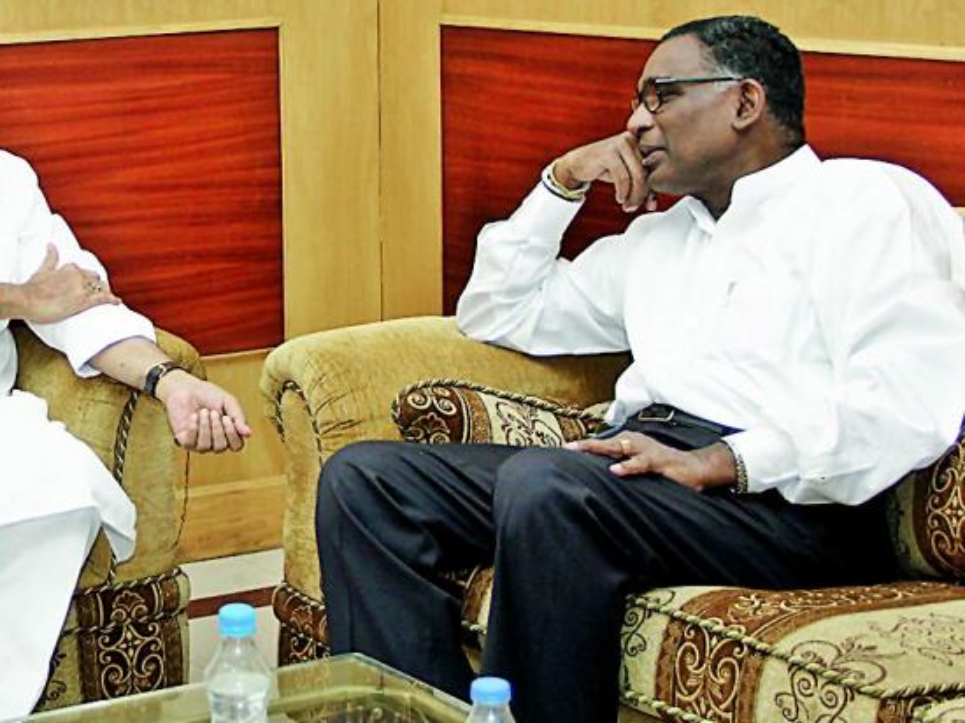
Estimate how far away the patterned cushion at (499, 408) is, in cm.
353.9
